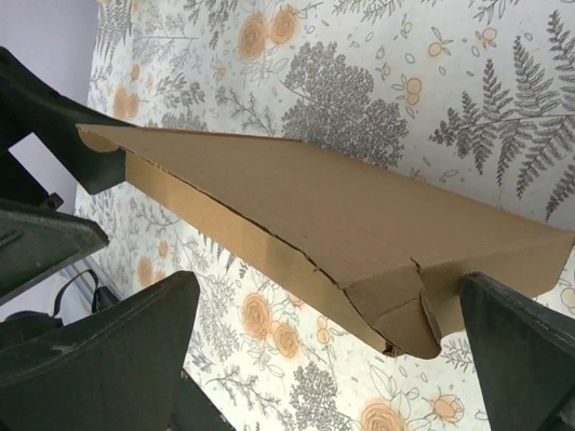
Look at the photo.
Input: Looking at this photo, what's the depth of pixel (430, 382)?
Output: 273 millimeters
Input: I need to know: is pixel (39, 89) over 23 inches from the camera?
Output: No
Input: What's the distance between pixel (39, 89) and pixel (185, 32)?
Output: 229 millimeters
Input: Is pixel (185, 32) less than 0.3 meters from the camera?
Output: No
